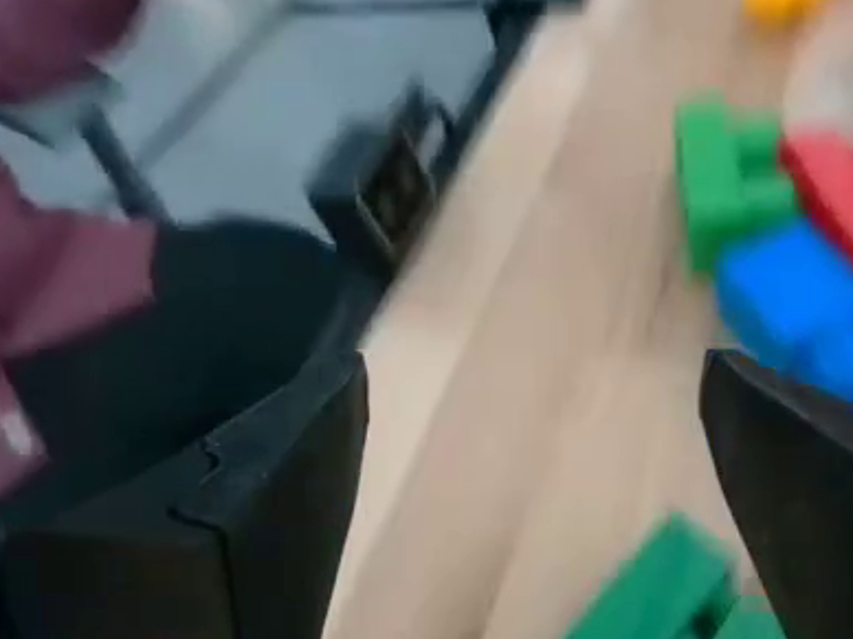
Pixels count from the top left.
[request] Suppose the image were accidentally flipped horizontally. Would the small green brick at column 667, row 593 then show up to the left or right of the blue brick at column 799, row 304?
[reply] right
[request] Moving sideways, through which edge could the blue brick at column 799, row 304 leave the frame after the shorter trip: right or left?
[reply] right
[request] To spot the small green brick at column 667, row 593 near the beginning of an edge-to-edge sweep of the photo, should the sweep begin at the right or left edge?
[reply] right
